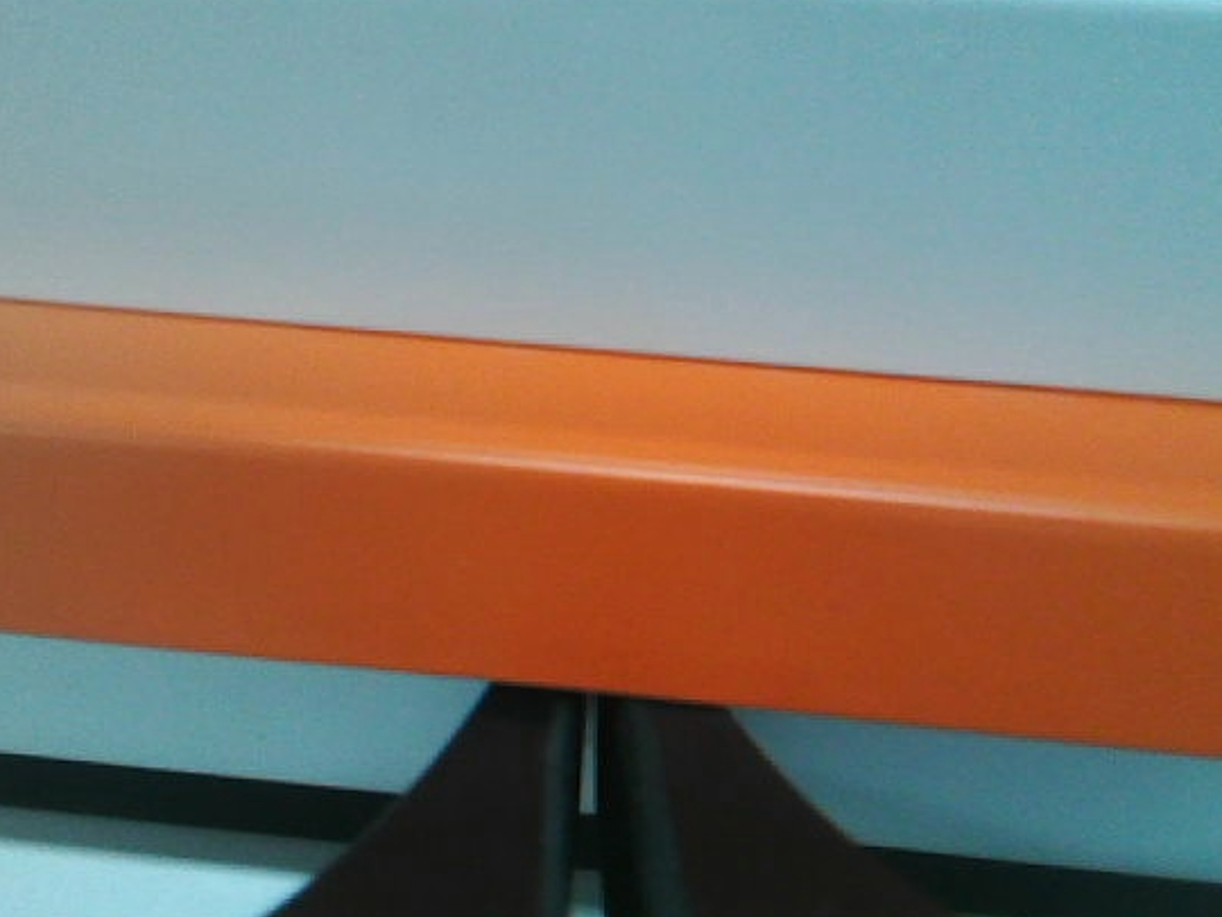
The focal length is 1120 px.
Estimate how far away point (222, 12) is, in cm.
9.2
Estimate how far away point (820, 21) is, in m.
0.086
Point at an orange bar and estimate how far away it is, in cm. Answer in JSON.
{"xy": [906, 551], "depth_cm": 8.7}
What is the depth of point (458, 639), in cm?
9.4
